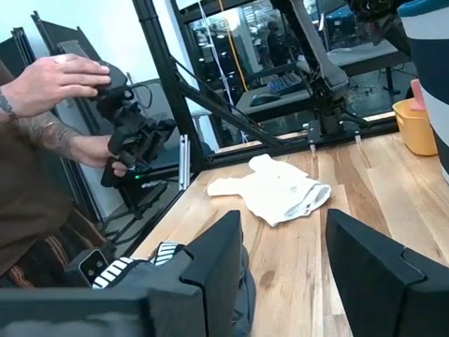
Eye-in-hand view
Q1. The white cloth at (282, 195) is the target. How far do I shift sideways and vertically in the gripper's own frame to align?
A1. Right by 0.026 meters; down by 0.166 meters.

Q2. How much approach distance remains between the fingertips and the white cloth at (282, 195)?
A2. Approximately 0.369 meters.

